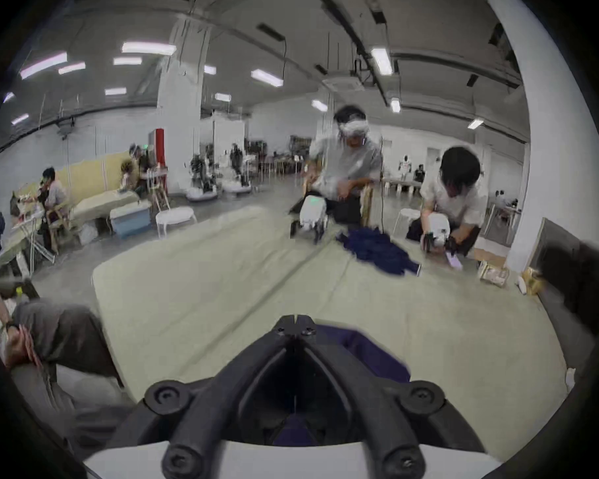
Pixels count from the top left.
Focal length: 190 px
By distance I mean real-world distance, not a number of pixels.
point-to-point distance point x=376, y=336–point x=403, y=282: 28 cm
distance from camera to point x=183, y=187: 354 cm
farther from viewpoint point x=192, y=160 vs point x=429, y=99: point x=429, y=99
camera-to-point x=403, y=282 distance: 57 cm
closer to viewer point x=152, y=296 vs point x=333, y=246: point x=152, y=296
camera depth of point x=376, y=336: 37 cm
